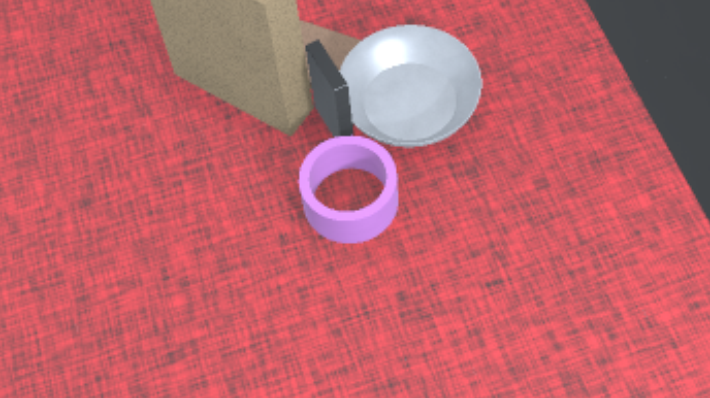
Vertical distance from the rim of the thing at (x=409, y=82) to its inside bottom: 34 mm
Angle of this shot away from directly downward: 29°
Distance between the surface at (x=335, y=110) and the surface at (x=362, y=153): 54 mm
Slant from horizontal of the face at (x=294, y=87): 90°
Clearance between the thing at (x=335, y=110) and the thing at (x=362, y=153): 12 mm
